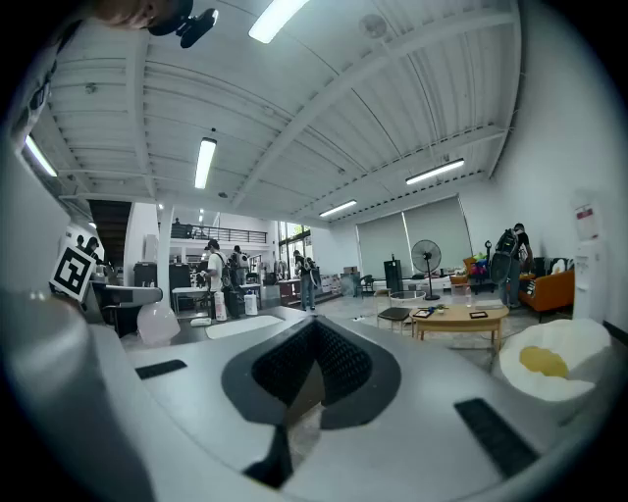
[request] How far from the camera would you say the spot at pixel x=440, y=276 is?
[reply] 3.58 m.
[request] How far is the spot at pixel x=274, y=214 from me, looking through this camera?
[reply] 4.73 m.
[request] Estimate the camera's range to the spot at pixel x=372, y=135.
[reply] 1.97 m.
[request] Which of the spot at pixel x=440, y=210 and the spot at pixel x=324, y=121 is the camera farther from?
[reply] The spot at pixel x=440, y=210.
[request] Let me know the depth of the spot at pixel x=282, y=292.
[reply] 4.51 m.
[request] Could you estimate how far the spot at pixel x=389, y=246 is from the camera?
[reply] 4.89 m.
